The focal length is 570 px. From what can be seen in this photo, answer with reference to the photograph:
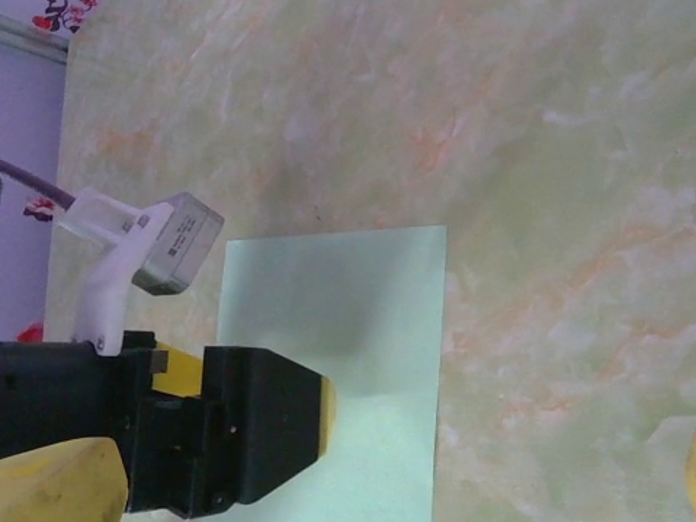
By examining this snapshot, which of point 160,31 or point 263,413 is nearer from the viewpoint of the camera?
point 263,413

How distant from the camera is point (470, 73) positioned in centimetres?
26.6

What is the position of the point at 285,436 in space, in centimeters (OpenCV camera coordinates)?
(-2.5, 7.1, 23.5)

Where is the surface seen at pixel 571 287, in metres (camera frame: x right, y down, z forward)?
(0.088, 0.010, 0.217)

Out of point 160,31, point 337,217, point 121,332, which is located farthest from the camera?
point 160,31

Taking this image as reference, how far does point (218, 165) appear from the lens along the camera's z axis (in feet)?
1.424

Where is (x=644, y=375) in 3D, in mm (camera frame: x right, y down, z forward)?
(105, 41, 194)

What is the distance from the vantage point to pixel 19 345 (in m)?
0.231

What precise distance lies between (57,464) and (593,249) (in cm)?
19.0

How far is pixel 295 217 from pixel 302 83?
0.291 feet

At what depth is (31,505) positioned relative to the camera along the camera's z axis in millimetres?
78

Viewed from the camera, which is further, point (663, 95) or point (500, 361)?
point (500, 361)

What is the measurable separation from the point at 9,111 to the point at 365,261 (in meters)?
0.692

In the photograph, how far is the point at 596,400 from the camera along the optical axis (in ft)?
0.675

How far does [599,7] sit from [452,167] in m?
0.093

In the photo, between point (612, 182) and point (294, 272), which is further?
point (294, 272)

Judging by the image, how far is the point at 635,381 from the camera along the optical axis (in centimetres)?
19.6

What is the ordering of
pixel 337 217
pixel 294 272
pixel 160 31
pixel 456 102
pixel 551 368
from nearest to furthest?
pixel 551 368, pixel 456 102, pixel 337 217, pixel 294 272, pixel 160 31

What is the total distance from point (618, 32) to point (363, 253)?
0.161 meters

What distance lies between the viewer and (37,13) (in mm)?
765

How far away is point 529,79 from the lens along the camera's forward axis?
0.791 feet

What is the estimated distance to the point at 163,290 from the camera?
260 mm

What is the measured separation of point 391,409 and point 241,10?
0.325 m
